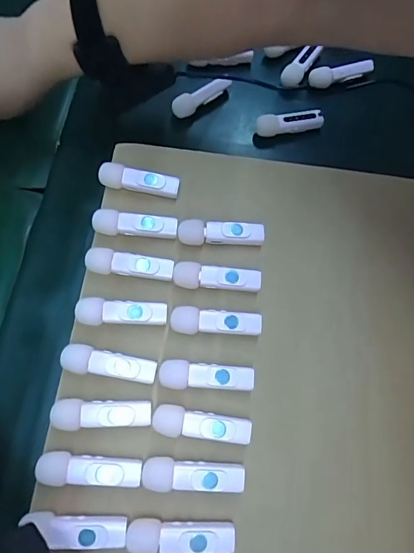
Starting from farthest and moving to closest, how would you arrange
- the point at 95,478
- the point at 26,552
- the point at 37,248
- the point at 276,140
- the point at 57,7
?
1. the point at 276,140
2. the point at 37,248
3. the point at 57,7
4. the point at 95,478
5. the point at 26,552

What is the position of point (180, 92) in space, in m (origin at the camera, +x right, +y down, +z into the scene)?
(-0.025, -0.172, 0.378)

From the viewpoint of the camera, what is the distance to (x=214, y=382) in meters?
0.273

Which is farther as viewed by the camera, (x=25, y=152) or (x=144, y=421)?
(x=25, y=152)

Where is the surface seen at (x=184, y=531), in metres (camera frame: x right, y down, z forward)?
(-0.014, 0.154, 0.244)

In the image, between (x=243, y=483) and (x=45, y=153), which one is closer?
(x=243, y=483)

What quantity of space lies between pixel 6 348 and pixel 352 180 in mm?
313

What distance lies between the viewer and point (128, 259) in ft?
0.981

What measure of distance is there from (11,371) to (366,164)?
37.3 centimetres

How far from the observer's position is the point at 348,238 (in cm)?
34.4

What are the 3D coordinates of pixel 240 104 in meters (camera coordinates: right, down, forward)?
(0.033, -0.170, 0.399)

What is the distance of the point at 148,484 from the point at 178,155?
25.2cm

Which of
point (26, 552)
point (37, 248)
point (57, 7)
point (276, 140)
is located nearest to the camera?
point (26, 552)

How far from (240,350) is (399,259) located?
157 mm

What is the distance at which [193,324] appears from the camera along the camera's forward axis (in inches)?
11.36

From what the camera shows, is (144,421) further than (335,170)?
No

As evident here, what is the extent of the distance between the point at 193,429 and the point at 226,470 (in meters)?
0.032

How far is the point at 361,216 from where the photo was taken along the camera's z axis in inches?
13.61

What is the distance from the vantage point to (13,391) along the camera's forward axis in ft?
0.956

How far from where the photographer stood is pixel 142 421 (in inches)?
10.48

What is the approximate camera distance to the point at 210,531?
24.4cm

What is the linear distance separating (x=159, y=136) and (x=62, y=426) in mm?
275

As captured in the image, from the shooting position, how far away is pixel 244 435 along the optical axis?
0.867 ft
